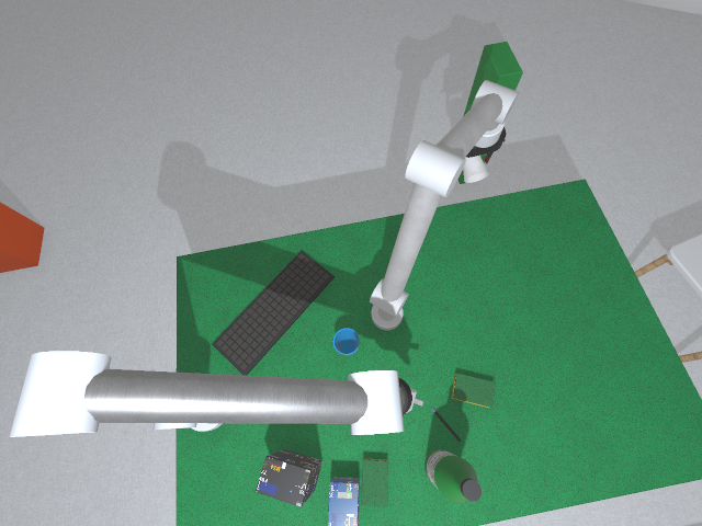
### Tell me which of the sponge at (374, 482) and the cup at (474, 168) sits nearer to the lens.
sponge

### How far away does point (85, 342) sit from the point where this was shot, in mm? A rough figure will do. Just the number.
1882

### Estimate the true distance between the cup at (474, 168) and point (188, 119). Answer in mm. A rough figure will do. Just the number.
2112

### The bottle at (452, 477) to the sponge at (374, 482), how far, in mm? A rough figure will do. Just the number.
243

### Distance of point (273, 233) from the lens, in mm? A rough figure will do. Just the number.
2065

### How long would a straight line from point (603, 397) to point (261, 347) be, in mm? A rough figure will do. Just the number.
867

